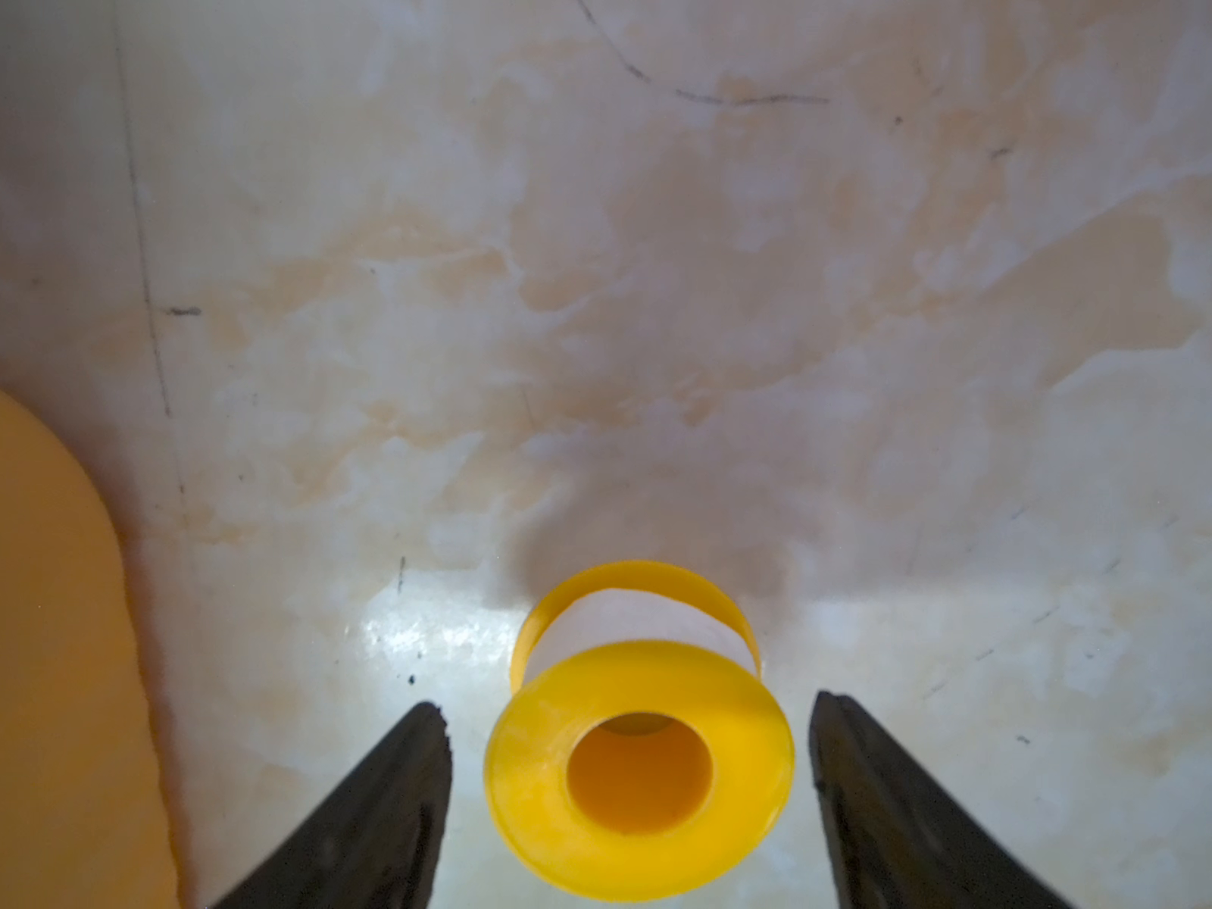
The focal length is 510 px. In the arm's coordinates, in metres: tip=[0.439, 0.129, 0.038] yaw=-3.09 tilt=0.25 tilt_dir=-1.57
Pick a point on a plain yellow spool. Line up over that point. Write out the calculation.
Plain yellow spool: at (39, 765)
Where the gripper would land: (635, 653)
Offset right in the picture ~ -0.102 m
Offset up in the picture ~ 0.000 m
Picture right, in the arm's axes = (cos(yaw), sin(yaw)) = (cos(-3.09), sin(-3.09)) = (-0.999, -0.052)
Picture up, in the arm's axes = (-sin(yaw), cos(yaw)) = (0.052, -0.999)
Move = offset right * picture right + offset up * picture up = -0.102 * (-0.999, -0.052) + 0.000 * (0.052, -0.999) = (0.102, 0.005) m
Target = tip + move = (0.439, 0.129) + (0.102, 0.005) = (0.541, 0.134) m
Length of the move = sqrt(0.102**2 + 0.005**2) = 0.102 m
Lined up before moving (within 0.02 m)? 0.102 >= 0.02, so no
